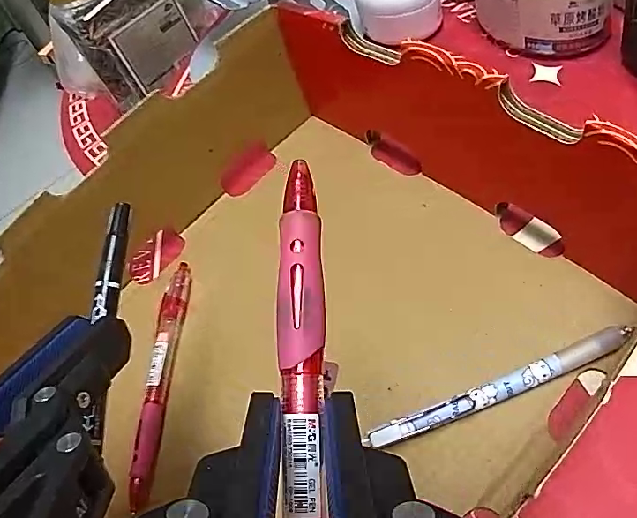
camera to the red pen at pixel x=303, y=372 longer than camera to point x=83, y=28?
nope
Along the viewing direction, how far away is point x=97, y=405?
6.0 inches
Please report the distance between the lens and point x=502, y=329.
9.3 inches
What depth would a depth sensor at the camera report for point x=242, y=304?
11.1 inches
